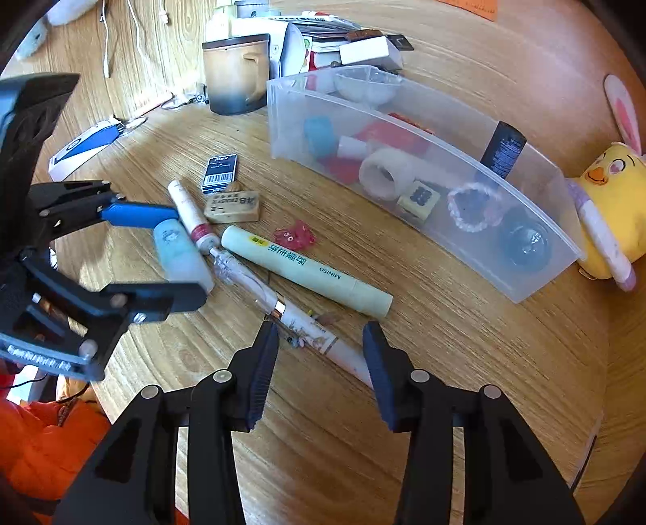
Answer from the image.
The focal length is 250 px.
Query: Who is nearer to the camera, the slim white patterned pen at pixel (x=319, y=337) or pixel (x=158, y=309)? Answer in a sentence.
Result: It's pixel (x=158, y=309).
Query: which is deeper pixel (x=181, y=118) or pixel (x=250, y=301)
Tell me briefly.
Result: Probably pixel (x=181, y=118).
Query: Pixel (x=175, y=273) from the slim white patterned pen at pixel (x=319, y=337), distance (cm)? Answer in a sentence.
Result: The distance is about 9 cm.
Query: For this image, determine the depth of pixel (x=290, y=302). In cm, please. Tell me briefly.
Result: About 13 cm.
